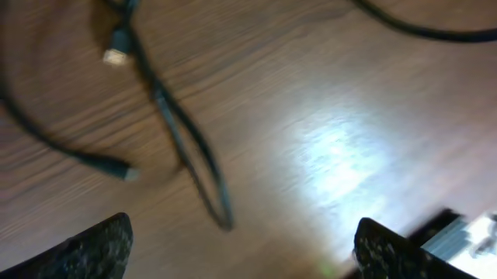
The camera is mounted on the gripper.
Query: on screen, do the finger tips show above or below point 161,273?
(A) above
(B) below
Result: A
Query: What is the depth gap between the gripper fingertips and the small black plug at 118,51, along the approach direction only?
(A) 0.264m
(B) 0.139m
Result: B
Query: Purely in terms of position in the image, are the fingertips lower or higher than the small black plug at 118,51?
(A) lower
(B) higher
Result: A
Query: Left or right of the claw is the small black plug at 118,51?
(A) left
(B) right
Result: A
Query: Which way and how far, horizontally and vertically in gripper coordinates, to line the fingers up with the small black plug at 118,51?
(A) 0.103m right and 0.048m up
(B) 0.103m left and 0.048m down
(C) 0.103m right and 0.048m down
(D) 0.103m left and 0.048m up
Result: D
